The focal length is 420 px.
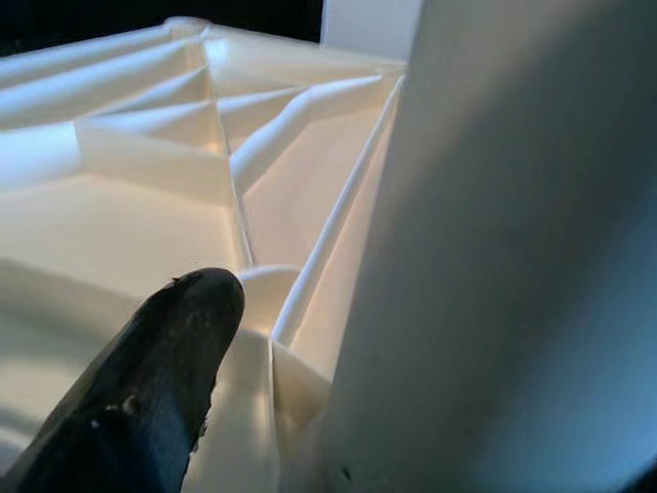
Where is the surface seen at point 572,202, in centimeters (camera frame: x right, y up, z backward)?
(2.7, 0.4, -4.7)

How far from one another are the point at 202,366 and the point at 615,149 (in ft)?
0.236

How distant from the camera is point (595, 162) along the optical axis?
0.044 m

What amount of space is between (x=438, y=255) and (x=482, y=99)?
24mm

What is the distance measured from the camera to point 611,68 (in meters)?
0.049

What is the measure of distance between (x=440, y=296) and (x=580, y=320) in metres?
0.016

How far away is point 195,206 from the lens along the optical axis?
0.619ft

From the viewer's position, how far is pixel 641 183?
0.141 ft

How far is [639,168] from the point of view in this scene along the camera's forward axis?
43 millimetres

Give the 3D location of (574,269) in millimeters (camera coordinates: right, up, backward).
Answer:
(29, -4, -48)

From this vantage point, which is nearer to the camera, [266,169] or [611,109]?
[611,109]

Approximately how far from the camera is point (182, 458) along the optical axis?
6.3cm

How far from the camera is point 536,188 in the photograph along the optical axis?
0.048m

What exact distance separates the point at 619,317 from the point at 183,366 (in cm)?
6.4

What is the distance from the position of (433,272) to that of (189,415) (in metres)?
0.046

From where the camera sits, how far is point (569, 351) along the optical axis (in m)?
0.051

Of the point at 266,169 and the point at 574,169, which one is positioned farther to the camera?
the point at 266,169

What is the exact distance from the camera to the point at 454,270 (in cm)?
5.3

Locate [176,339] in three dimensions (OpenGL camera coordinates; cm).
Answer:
(-2.6, -1.7, -7.0)
